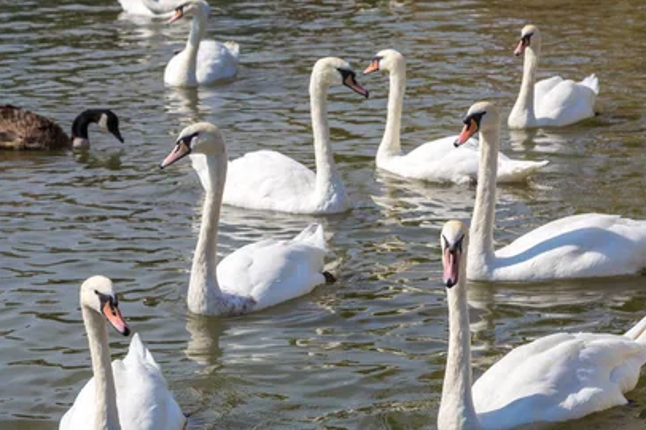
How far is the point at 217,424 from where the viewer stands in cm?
860

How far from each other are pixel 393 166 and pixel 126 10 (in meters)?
10.6

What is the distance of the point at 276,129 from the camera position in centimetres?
1596

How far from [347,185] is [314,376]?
4.93 metres

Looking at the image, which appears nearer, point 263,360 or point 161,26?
point 263,360

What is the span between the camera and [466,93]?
17277 millimetres

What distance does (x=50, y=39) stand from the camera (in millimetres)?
21430

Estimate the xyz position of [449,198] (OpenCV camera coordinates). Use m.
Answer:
(1.10, -0.15, 13.47)

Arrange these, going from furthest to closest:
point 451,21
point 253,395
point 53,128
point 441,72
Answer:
point 451,21
point 441,72
point 53,128
point 253,395

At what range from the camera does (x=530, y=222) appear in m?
12.6

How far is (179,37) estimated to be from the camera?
2232 cm

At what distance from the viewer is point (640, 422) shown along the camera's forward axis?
27.9ft

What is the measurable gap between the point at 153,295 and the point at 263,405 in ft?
7.40

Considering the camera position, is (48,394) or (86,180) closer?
(48,394)

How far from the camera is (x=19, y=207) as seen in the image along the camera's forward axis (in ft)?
43.7

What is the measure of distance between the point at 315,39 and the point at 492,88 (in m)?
3.97

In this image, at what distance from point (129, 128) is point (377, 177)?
3.40 meters

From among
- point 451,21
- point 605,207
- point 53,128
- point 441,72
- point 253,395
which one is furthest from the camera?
point 451,21

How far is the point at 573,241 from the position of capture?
35.4 feet

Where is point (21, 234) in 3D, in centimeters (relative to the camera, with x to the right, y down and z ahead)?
(-243, 16, 1241)

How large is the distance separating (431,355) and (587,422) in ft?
4.53

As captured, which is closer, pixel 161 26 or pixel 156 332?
pixel 156 332

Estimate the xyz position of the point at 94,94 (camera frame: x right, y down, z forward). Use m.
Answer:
(-2.64, -1.39, 17.85)
